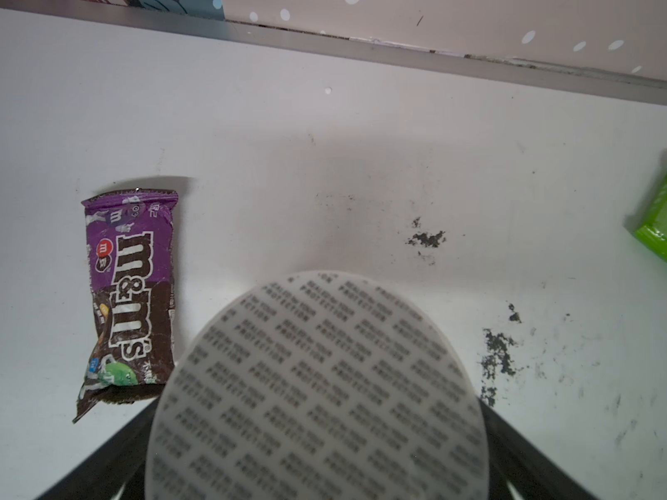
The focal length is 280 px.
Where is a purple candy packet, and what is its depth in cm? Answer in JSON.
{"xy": [129, 217], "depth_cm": 18.0}
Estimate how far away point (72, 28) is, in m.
0.22
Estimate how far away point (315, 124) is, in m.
0.22
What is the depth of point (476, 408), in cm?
6.9
